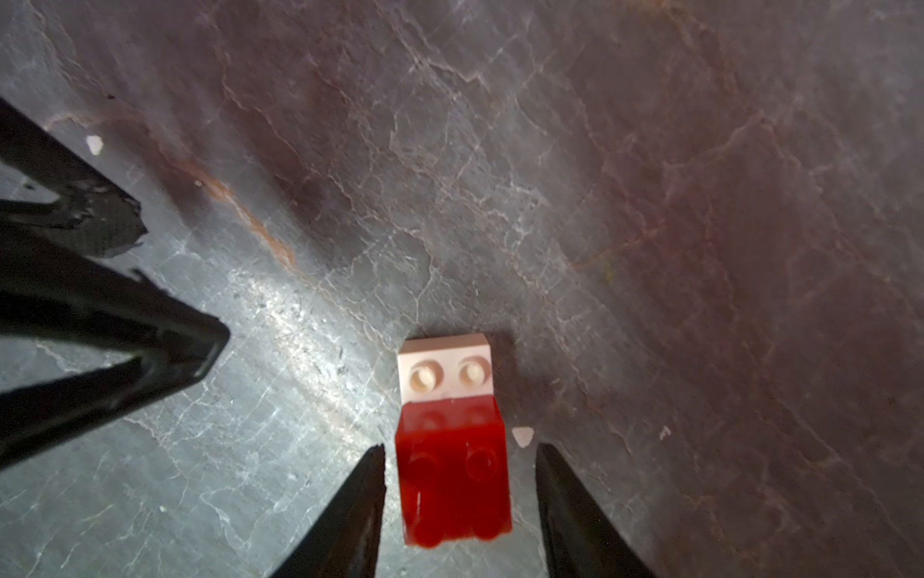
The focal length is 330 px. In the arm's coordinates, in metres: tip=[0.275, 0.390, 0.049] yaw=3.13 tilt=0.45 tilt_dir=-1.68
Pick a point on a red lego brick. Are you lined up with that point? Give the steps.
Red lego brick: at (450, 438)
Going straight down, the gripper lands at: (458, 468)
Offset right in the picture ≈ -0.003 m
Offset up in the picture ≈ 0.010 m
Picture right, in the arm's axes = (cos(yaw), sin(yaw)) = (cos(3.13), sin(3.13)) = (-1.000, 0.012)
Picture up, in the arm's axes = (-sin(yaw), cos(yaw)) = (-0.012, -1.000)
Move = offset right × picture right + offset up × picture up = -0.003 × (-1.000, 0.012) + 0.010 × (-0.012, -1.000) = (0.003, -0.010) m
New position = tip + move = (0.275, 0.390) + (0.003, -0.010) = (0.278, 0.380) m
Distance to move = √(0.003² + (-0.010)²) = 0.010 m
Lined up (within 0.02 m)? 0.010 < 0.02, so yes
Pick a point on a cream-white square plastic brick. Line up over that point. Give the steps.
Cream-white square plastic brick: at (444, 366)
Going straight down, the gripper lands at: (458, 468)
Offset right in the picture ≈ -0.004 m
Offset up in the picture ≈ 0.025 m
Picture right, in the arm's axes = (cos(yaw), sin(yaw)) = (cos(3.13), sin(3.13)) = (-1.000, 0.012)
Picture up, in the arm's axes = (-sin(yaw), cos(yaw)) = (-0.012, -1.000)
Move = offset right × picture right + offset up × picture up = -0.004 × (-1.000, 0.012) + 0.025 × (-0.012, -1.000) = (0.004, -0.025) m
New position = tip + move = (0.275, 0.390) + (0.004, -0.025) = (0.279, 0.365) m
Distance to move = √(0.004² + (-0.025)²) = 0.025 m
Lined up before the move (within 0.02 m)? 0.025 ≥ 0.02, so no
